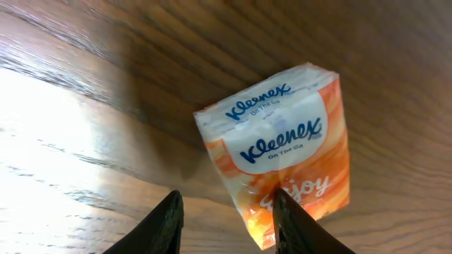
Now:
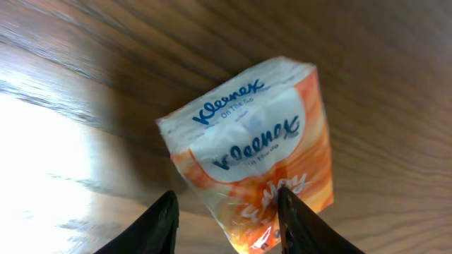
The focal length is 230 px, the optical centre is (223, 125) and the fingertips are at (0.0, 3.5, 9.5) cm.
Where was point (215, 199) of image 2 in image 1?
[237, 187]
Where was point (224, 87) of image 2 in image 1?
[254, 88]
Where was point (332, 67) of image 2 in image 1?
[352, 72]
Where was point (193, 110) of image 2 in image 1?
[226, 107]
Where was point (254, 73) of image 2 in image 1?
[282, 78]
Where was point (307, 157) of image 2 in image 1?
[328, 158]
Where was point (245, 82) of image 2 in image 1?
[274, 85]
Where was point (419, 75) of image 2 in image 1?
[429, 82]
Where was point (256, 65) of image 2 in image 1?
[284, 71]
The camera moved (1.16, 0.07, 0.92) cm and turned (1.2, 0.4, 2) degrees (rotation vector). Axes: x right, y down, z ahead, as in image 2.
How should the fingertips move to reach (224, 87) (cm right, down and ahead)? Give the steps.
Match in image 1: (254, 88)
Lens distortion: small
Corrected for the turn = (254, 88) rotated by (-1.2, -0.4, -2) degrees = (251, 92)
Shift in x = 251 - 224 = 27 px
Pixels from centre = 251 - 223 = 28 px
Depth = (focal length * move right - pixels from centre * move ahead) / shift = (230 * 1.16 - 28 * 0.92) / 27 = (266.8 - 25.76) / 27 = 241.04 / 27 = 8.9 cm
Right of the camera = (x - centre x) * depth / focal length = (224 - 223) * 8.9 / 230 = 0.0 cm
Down from the camera = (y - centre y) * depth / focal length = (87 - 125) * 8.9 / 230 = -1.5 cm
From the fingertips = (right, down, depth) - fingertips = (0.0, -1.5, 8.9) - (0.0, 3.5, 9.5) = (0.0, -5.0, -0.6) cm
Is that point where the fingertips would close? no
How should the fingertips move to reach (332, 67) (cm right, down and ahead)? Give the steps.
Match in image 1: (352, 72)
Lens distortion: small
Corrected for the turn = (352, 72) rotated by (-1.2, -0.4, -2) degrees = (347, 73)
Shift in x = 347 - 332 = 15 px
Pixels from centre = 347 - 223 = 124 px
Depth = (focal length * move right - pixels from centre * move ahead) / shift = (230 * 1.16 - 124 * 0.92) / 15 = (266.8 - 114.08) / 15 = 152.72 / 15 = 10.2 cm
Right of the camera = (x - centre x) * depth / focal length = (332 - 223) * 10.2 / 230 = 4.8 cm
Down from the camera = (y - centre y) * depth / focal length = (67 - 125) * 10.2 / 230 = -2.6 cm
From the fingertips = (right, down, depth) - fingertips = (4.8, -2.6, 10.2) - (0.0, 3.5, 9.5) = (4.8, -6.1, 0.7) cm
Is that point where the fingertips would close? no
